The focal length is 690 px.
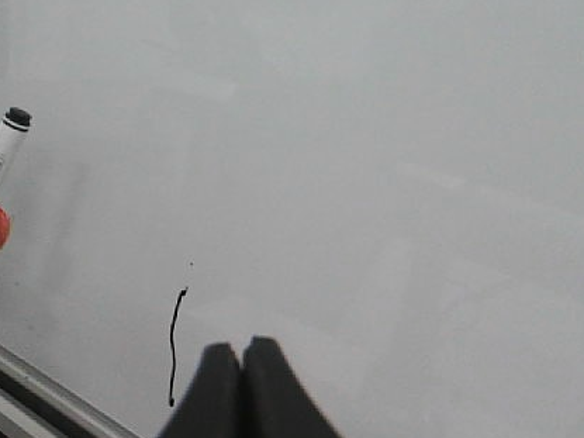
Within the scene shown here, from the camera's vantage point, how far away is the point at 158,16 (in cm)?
40.3

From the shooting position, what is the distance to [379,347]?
1.173ft

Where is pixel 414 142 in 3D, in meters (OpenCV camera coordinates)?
(0.057, -0.036, 0.326)

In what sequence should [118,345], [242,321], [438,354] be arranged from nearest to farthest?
[438,354] → [242,321] → [118,345]

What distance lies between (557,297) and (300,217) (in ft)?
0.431

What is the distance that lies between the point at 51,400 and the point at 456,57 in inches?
15.40

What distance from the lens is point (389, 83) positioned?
1.077 ft

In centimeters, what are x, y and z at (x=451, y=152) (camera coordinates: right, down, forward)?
(7.2, -3.0, 31.8)

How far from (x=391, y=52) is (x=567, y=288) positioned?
0.422ft

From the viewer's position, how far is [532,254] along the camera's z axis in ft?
1.004

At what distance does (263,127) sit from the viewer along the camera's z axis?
374mm

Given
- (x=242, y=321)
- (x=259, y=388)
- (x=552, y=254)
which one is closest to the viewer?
(x=259, y=388)

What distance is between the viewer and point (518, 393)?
0.321 m

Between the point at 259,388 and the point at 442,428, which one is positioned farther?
the point at 442,428

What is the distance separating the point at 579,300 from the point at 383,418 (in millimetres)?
119

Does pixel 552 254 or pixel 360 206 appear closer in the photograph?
pixel 552 254

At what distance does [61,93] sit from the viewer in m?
0.464

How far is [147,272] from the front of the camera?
0.445m

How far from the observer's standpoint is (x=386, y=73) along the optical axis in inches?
12.92

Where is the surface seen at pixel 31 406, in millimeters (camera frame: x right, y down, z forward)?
(-210, 151, 550)

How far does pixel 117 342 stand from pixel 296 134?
0.209 meters

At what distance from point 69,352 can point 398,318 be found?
0.892 ft

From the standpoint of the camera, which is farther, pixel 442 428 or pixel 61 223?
pixel 61 223
